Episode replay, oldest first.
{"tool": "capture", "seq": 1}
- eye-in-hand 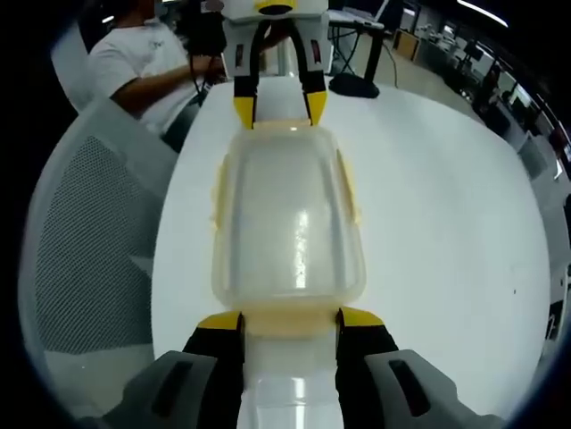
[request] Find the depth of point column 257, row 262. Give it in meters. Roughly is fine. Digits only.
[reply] 0.15
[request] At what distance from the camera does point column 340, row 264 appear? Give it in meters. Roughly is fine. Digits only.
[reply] 0.17
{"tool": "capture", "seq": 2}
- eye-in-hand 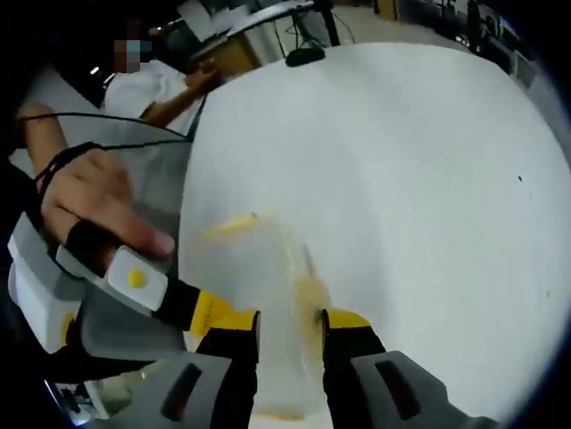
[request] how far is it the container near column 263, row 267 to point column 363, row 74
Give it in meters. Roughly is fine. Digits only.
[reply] 0.39
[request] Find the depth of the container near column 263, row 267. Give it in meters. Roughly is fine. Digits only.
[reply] 0.22
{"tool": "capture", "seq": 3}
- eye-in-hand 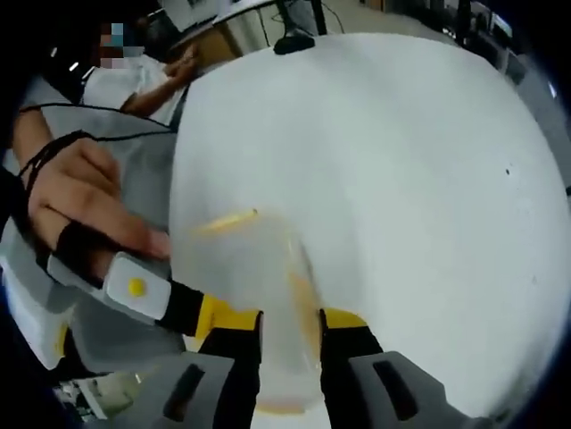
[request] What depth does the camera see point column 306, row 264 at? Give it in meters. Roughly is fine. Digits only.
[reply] 0.20
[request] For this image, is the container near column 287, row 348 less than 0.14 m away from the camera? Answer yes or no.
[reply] No
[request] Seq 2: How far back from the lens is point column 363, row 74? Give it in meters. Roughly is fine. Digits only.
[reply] 0.27
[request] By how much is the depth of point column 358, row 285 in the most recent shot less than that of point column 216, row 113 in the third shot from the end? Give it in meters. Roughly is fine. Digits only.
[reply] 0.09
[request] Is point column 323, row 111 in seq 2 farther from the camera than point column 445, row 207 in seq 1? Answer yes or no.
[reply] Yes
